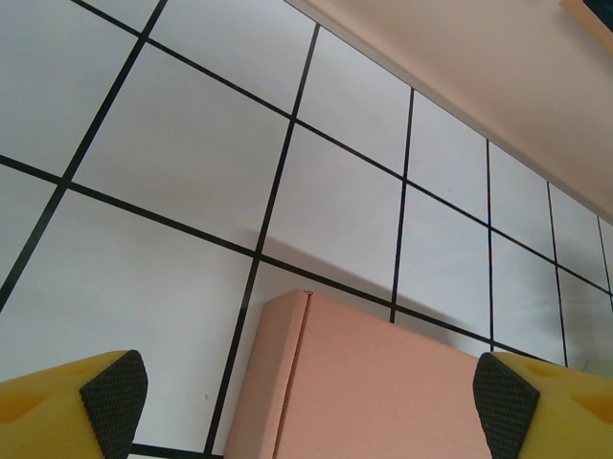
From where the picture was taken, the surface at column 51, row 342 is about 0.154 m away.
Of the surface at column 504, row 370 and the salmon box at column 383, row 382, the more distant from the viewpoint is the salmon box at column 383, row 382.
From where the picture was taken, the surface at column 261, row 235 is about 0.217 m away.
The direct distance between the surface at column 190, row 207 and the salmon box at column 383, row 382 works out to 0.133 m.
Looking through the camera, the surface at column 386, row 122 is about 0.301 m away.
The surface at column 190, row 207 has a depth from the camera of 0.200 m.
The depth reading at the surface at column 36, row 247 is 0.161 m.
